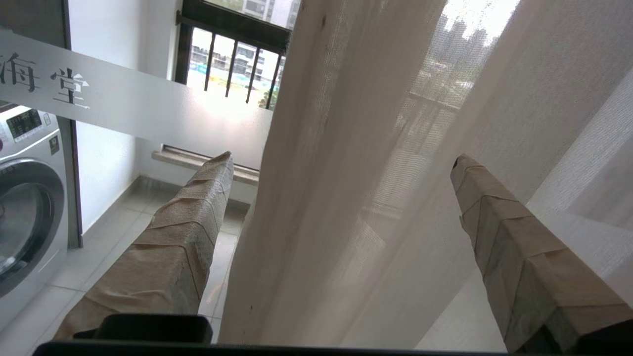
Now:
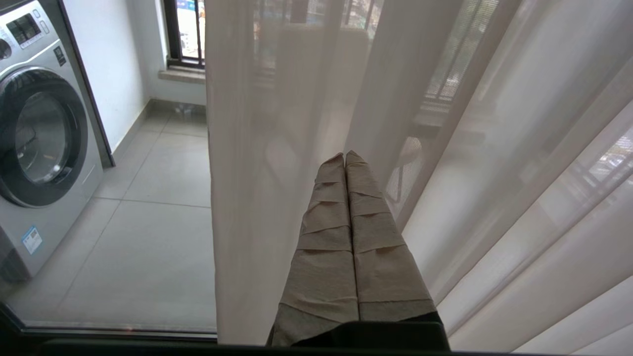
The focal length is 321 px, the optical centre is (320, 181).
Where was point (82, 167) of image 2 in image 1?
[43, 256]
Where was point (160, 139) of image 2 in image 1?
[139, 221]
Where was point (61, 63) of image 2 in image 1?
[53, 152]
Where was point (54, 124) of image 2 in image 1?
[25, 214]
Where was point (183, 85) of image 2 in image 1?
[175, 167]
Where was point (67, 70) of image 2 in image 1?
[57, 158]
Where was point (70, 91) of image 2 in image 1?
[54, 180]
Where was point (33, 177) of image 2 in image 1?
out of view
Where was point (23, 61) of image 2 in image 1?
[13, 154]
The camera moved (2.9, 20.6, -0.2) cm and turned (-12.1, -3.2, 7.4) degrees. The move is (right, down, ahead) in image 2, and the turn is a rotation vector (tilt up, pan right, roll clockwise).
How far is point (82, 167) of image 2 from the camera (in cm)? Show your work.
Match in image 1: (43, 256)
Lens distortion: small
Without the rotation = (43, 256) rotated by (12.1, 3.2, -7.4) degrees = (88, 216)
Parallax in y = 216 - 167 = 49 px
Pixels from centre = 216 - 181 = 35 px
Depth = (focal length * move down - pixels from centre * move ahead) / parallax = (321 * 20.6 - 35 * (-0.2)) / 49 = (6612.6 - (-7)) / 49 = 6619.6 / 49 = 135.1 cm
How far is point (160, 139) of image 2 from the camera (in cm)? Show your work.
Match in image 1: (139, 221)
Lens distortion: small
Without the rotation = (139, 221) rotated by (12.1, 3.2, -7.4) degrees = (166, 174)
Parallax in y = 174 - 139 = 35 px
Pixels from centre = 174 - 181 = -7 px
Depth = (focal length * move down - pixels from centre * move ahead) / parallax = (321 * 20.6 - (-7) * (-0.2)) / 35 = (6612.6 - 1.4) / 35 = 6611.2 / 35 = 188.9 cm
